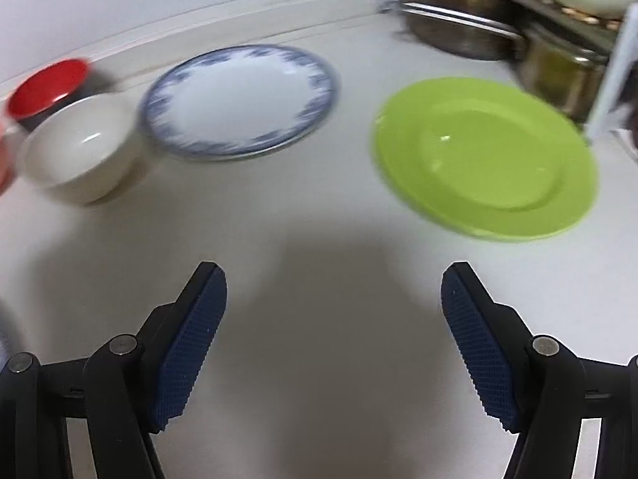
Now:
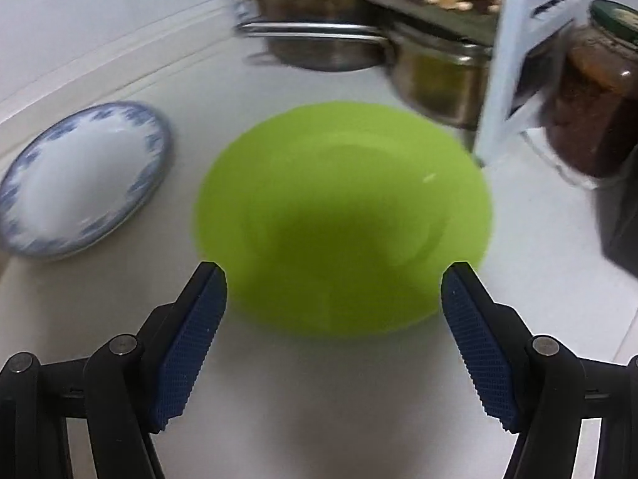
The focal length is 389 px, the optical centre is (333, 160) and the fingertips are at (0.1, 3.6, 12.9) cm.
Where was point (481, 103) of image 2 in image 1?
[594, 96]
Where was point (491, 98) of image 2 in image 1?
[604, 92]
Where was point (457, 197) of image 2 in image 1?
[571, 167]
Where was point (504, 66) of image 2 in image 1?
[618, 69]
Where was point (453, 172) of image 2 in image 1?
[569, 147]
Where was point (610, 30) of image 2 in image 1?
out of view
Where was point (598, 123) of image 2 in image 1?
out of view
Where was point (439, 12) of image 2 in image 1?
[574, 21]
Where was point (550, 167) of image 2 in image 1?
[633, 160]
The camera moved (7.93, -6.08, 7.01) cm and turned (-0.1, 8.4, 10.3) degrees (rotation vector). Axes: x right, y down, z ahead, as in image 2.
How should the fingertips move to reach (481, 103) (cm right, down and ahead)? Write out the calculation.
In image 1: (594, 96)
Lens distortion: too large to triangulate
Depth ≈ 31.6 cm
Right of the camera ≈ 12.7 cm
Down from the camera ≈ -4.9 cm
From the fingertips = (right, down, depth) - fingertips = (12.7, -4.9, 31.6) - (0.1, 3.6, 12.9) = (12.6, -8.5, 18.7) cm
Between the fingers? no
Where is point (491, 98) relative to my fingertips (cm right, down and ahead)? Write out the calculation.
In image 1: (604, 92)
Lens distortion: too large to triangulate
Depth ≈ 26.5 cm
Right of the camera ≈ 11.6 cm
Down from the camera ≈ -4.5 cm
From the fingertips = (right, down, depth) - fingertips = (11.6, -4.5, 26.5) - (0.1, 3.6, 12.9) = (11.5, -8.1, 13.6) cm
Between the fingers? no
